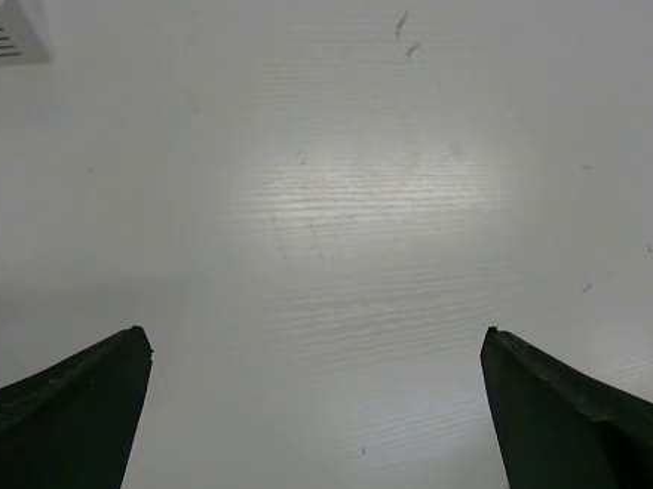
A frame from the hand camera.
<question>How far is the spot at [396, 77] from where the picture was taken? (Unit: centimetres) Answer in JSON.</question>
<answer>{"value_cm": 36.8}</answer>
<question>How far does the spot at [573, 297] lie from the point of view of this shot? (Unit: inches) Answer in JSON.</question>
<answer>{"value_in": 16.5}</answer>
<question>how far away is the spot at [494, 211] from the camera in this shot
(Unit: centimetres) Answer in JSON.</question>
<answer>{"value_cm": 39.5}</answer>
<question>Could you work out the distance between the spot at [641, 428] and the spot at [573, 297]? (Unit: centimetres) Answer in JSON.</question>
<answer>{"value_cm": 36.6}</answer>
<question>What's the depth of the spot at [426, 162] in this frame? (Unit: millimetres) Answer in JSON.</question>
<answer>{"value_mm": 378}</answer>
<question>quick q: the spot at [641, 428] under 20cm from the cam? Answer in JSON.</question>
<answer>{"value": true}</answer>
